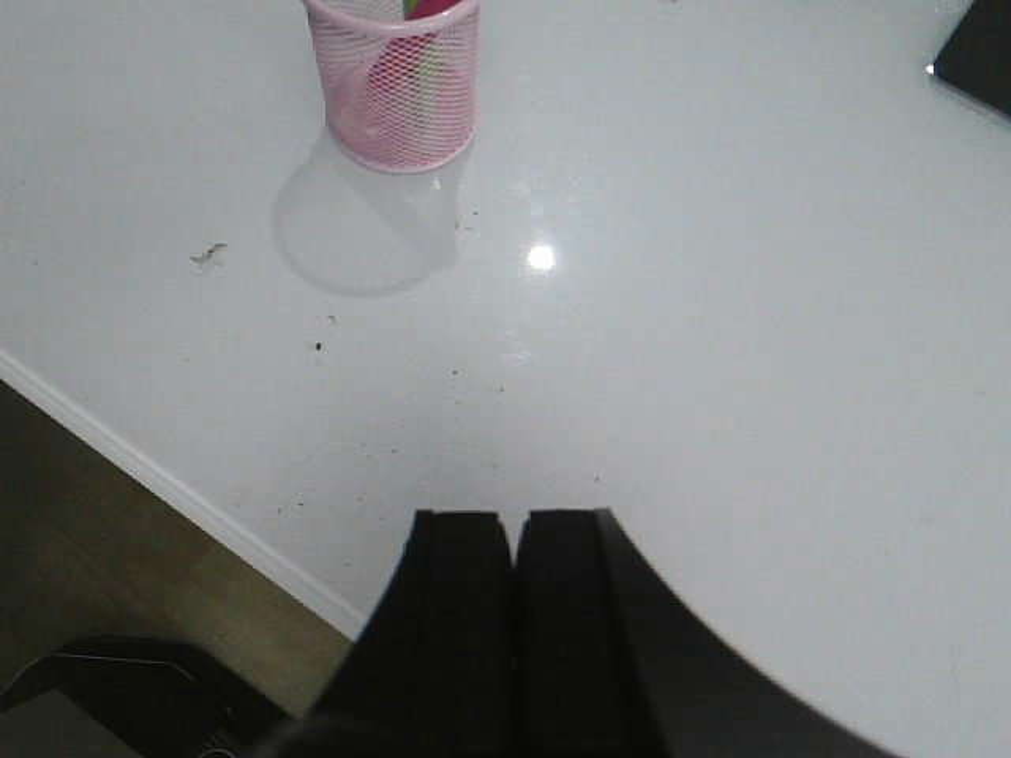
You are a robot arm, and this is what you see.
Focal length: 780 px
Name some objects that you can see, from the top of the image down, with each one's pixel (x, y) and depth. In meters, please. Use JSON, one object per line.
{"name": "black rectangular object", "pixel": [975, 60], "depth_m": 0.472}
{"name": "pink mesh cup", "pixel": [400, 97], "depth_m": 0.373}

